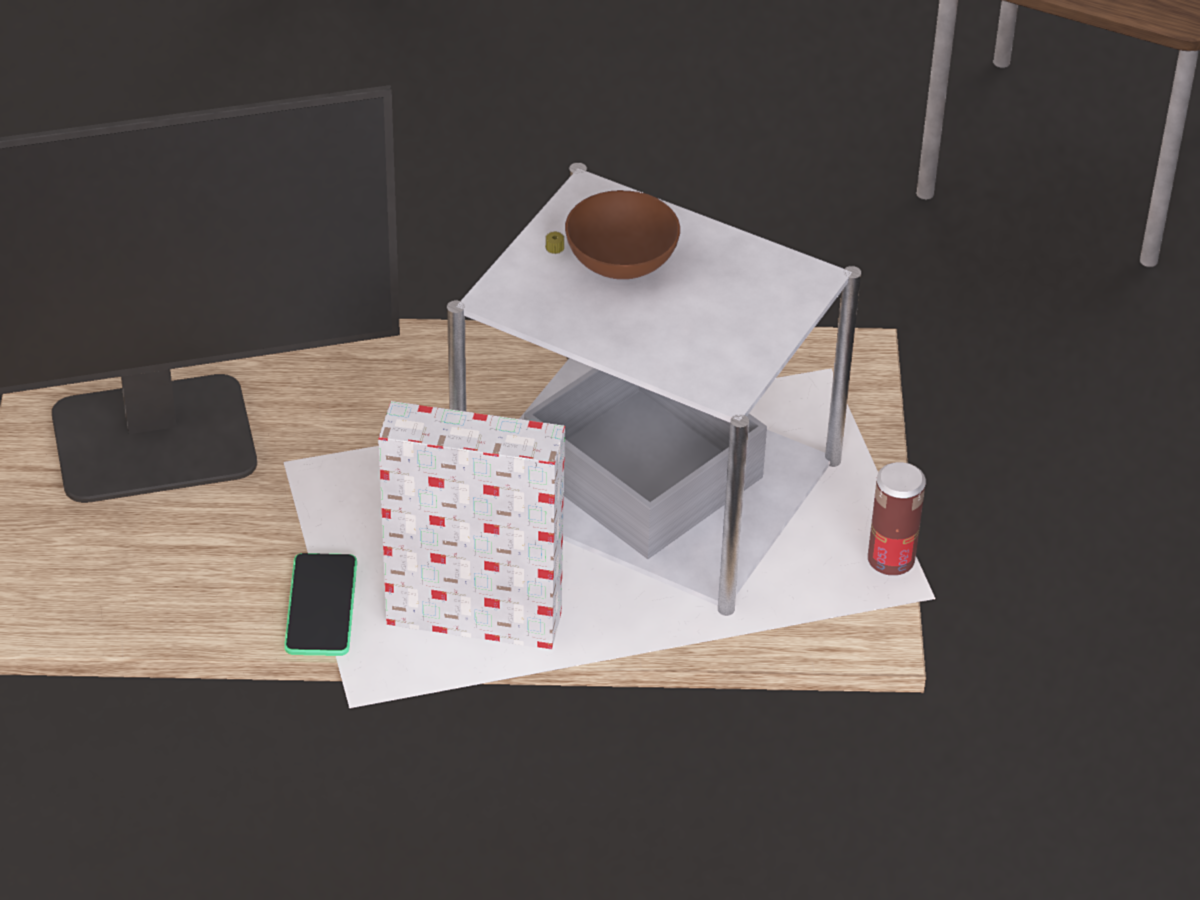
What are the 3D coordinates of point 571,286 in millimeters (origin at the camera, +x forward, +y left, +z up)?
(3393, 31, 176)

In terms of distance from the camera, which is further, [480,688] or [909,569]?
[480,688]

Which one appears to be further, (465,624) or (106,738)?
(106,738)

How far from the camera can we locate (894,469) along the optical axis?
343.0cm

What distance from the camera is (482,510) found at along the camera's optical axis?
3278mm

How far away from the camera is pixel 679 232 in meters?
3.39

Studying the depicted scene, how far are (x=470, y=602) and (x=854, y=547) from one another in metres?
0.45

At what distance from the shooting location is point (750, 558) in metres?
3.50

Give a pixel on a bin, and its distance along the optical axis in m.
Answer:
(643, 458), 3.607 m

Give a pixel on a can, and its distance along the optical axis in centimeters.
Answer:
(896, 519), 343.1 centimeters

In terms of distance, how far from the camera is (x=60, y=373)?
3.52 meters

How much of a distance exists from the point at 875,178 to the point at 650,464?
5.542 ft

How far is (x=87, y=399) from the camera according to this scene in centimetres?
365.8

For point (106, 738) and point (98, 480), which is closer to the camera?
point (98, 480)

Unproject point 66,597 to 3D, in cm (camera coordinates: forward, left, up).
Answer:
(345.5, 58.3, -16.1)

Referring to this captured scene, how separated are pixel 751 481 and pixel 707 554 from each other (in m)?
0.12

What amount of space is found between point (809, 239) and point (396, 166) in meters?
0.69

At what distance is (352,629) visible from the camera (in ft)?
11.25

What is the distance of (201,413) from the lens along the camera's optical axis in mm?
3646
